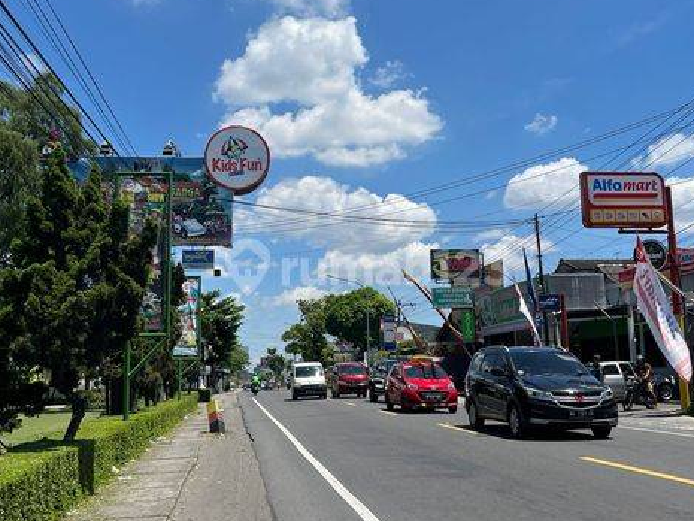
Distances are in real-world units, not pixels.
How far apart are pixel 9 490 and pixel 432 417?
17.8 m

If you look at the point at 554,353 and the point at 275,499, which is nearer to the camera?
the point at 275,499

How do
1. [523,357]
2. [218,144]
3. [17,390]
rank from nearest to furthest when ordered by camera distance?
[17,390] < [523,357] < [218,144]

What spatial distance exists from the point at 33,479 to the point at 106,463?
3796mm

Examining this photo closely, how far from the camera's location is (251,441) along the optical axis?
18700 millimetres

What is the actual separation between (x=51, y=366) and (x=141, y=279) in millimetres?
1936

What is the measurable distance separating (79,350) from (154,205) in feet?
23.3

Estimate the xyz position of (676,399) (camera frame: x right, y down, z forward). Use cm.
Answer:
(1255, 528, 2969)

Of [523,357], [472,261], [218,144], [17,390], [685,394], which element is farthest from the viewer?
[472,261]

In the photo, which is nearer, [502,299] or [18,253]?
[18,253]

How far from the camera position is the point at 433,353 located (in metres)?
61.7

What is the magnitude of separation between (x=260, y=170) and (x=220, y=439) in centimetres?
1163

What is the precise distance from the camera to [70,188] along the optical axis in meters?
12.2

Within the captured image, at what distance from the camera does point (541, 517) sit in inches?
315

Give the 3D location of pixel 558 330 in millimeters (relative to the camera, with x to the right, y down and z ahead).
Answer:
(10951, 3622, 40483)

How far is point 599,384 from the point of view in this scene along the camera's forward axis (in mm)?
15760

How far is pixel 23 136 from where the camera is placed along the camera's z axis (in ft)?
120

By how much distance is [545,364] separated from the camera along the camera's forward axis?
16520 millimetres

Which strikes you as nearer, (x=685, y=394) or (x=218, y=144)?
(x=685, y=394)

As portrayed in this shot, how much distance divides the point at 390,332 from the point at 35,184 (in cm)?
4211

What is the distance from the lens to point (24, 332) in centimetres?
1113

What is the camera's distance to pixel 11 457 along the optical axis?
8.82 m

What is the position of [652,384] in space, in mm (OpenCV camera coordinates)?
(10743, 4348, 27415)
